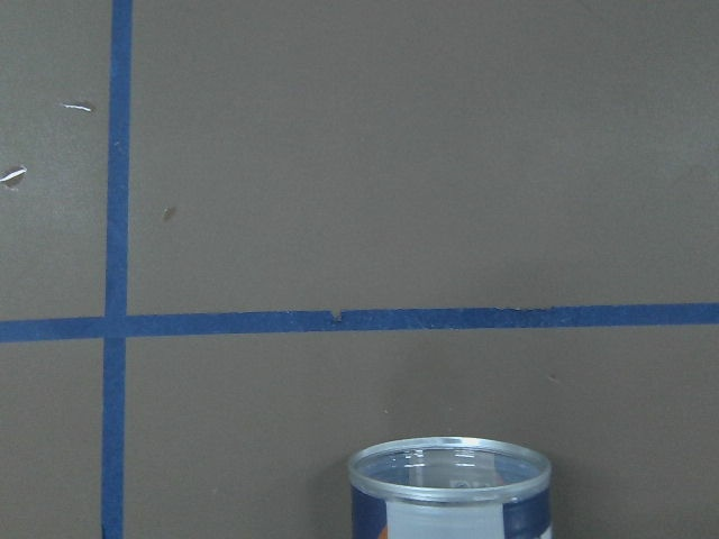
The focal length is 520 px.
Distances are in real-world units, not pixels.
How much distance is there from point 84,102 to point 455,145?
0.183m

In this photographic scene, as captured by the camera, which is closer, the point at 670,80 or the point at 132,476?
the point at 132,476

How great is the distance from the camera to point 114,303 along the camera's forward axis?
0.245 meters

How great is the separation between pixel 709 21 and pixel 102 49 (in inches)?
12.10

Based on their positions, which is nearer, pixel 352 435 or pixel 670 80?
pixel 352 435

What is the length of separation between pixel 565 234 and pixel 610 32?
108mm

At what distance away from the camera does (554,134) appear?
25.8 cm

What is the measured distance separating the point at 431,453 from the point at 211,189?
0.529 feet

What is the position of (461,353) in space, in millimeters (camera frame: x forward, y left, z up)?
(246, -48, -39)

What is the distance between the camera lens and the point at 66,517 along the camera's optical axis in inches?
9.27

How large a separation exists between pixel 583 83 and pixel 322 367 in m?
0.191

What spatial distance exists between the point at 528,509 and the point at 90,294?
0.208 metres

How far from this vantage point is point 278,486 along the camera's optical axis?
239 mm

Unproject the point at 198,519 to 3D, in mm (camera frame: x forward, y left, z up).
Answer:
(237, 73, -113)

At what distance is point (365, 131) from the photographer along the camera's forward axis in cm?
25.6

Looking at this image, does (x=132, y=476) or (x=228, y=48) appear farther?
(x=228, y=48)

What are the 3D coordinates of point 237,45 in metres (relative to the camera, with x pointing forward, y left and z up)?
(0.259, 0.061, 0.113)

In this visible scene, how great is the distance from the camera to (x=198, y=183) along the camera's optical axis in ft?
0.826

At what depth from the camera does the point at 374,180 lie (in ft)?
0.833

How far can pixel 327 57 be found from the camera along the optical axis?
0.259m

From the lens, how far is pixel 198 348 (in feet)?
0.801
